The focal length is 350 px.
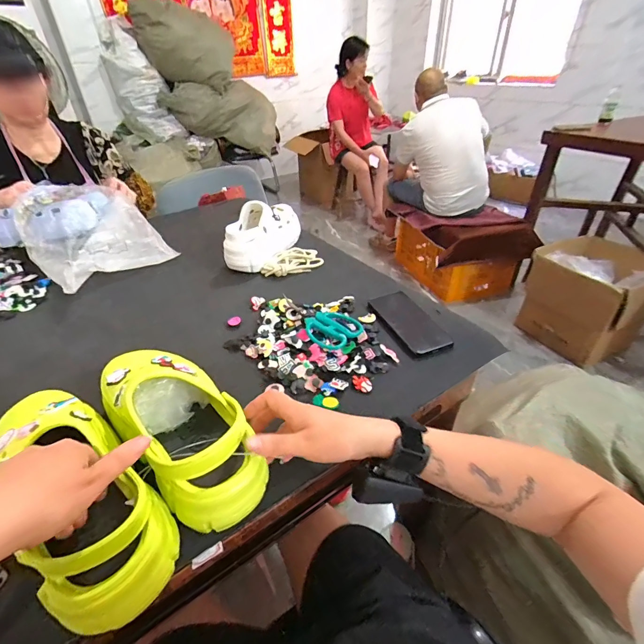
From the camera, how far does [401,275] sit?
2.305m

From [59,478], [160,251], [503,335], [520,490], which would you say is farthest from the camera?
[503,335]

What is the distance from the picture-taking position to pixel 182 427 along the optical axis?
1.273 feet

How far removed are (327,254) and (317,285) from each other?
0.425ft

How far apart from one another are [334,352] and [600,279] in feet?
4.841

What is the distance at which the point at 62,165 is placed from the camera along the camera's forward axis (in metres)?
1.076

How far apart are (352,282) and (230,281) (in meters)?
0.259

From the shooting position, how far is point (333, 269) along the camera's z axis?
2.524ft

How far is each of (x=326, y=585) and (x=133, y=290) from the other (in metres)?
0.661

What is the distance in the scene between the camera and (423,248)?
2123 millimetres

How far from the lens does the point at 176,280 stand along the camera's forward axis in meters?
0.785

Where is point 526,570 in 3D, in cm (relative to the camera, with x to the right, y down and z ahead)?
(35.4, 43.0, 61.0)

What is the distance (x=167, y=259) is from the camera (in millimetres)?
851

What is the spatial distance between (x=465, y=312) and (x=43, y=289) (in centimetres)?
184.0

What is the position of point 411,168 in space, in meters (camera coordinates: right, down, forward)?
(0.611, -1.045, 2.393)

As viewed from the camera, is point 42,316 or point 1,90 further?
point 1,90

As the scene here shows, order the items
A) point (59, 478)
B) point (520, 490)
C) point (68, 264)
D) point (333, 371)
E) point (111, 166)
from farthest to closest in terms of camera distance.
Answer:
point (111, 166)
point (68, 264)
point (333, 371)
point (520, 490)
point (59, 478)

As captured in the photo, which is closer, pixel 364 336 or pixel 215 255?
pixel 364 336

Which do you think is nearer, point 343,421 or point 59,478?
point 59,478

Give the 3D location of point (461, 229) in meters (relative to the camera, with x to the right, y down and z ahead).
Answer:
(0.711, -0.470, 1.793)

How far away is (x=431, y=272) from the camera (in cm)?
216.7

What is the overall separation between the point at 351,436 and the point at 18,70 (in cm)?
119.6

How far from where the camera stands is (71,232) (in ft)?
2.424
